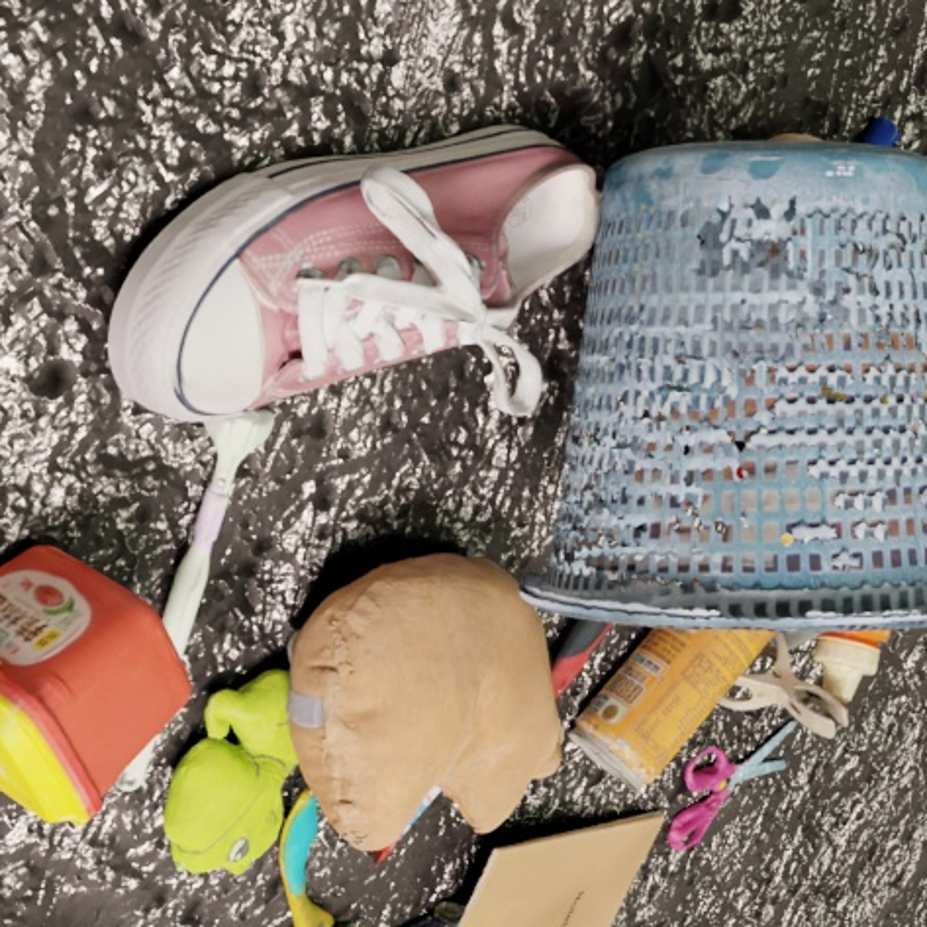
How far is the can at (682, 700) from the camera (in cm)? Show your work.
Opposite edges: (765, 630), (633, 790)
Actual size across the view: about 12.2 cm
Apparent size = sqrt((765 - 633)^2 + (790 - 630)^2) = 207 px
Focal length: about 1800 px
Depth = focal length * actual size / apparent size = 1800 * 12.2 / 207 = 106.1 cm
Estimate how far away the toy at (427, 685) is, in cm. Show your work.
Opposite edges: (388, 563), (388, 850)
Actual size across the view: about 14.3 cm
Apparent size = 850 - 563 = 287 px
Depth = focal length * actual size / apparent size = 1800 * 14.3 / 287 = 89.7 cm
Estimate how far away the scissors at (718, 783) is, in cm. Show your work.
Opposite edges: (665, 844), (798, 726)
Actual size across the view: about 12.1 cm
Apparent size = sqrt((798 - 665)^2 + (844 - 726)^2) = 178 px
Depth = focal length * actual size / apparent size = 1800 * 12.1 / 178 = 122.4 cm
